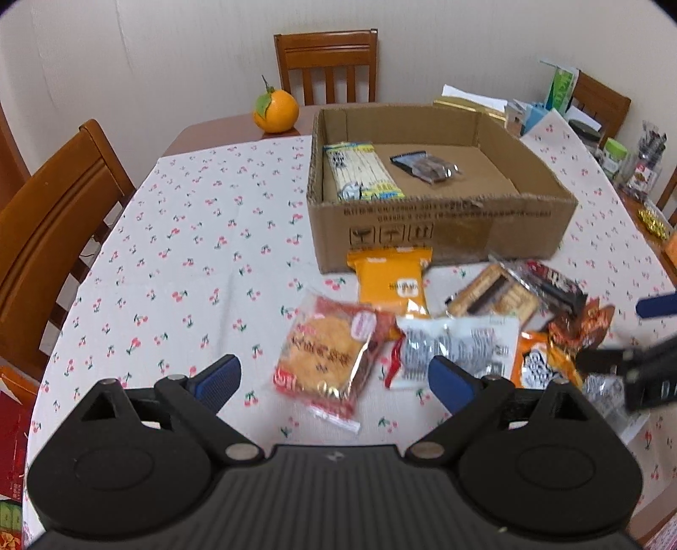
[request] How far does the spot at [554, 253] lie from the point of view of this shot (millimetres)? Roughly is fine. Don't use digits.
[reply] two hundred seventy-six millimetres
[request] closer to camera: the spot at [521, 379] or the spot at [505, 135]?
[reply] the spot at [521, 379]
[request] Distance of the spot at [86, 293] from the lens (millimetres)? Roughly is fine. Don't use digits.
[reply] two hundred eighty millimetres
[request] Give me the depth of the spot at [196, 158]. (in millimetres) Roughly is fine. Don't use digits.
[reply] four hundred sixty-one millimetres
[request] Tell me how far it is between the spot at [521, 379] and the spot at [554, 253]. (in millimetres) Roughly is fine. Don't use digits.
[reply] one hundred fifty-eight millimetres
[request] quick q: the spot at [162, 294] under 420 millimetres from the cam? Reply YES or NO.
[reply] YES
[request] How far from the camera would you say the spot at [569, 141] is (millimetres)? Roughly is fine. Don't use digits.
[reply] four hundred five millimetres
